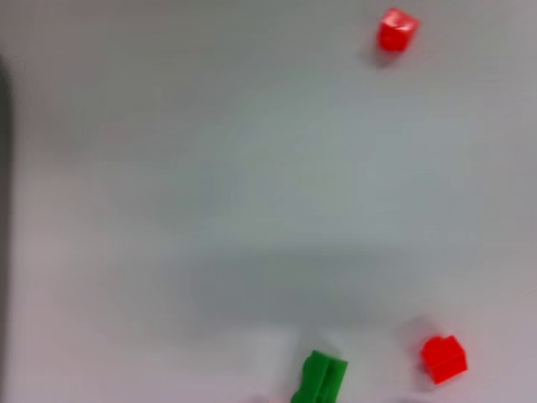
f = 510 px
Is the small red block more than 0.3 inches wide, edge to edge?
Yes.
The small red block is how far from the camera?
8.3 inches.
